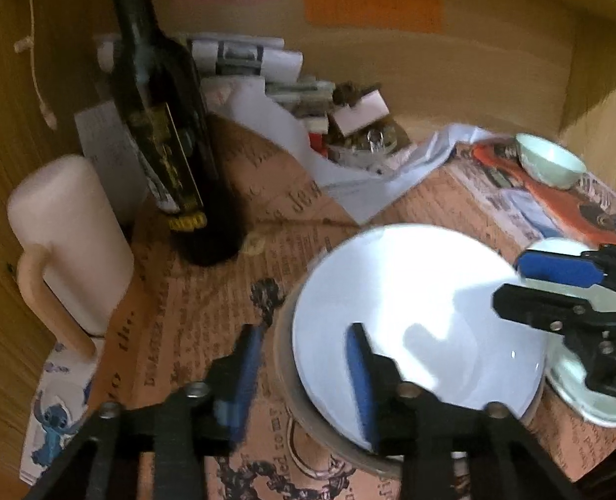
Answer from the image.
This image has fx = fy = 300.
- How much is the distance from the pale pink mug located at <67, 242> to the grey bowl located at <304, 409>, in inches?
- 6.8 inches
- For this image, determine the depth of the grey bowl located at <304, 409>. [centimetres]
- 11.2 centimetres
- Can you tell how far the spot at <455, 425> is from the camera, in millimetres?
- 64 millimetres
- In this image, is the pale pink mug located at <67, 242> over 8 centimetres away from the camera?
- yes
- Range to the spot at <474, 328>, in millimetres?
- 156 millimetres
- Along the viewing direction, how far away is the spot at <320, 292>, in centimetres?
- 15.3 centimetres
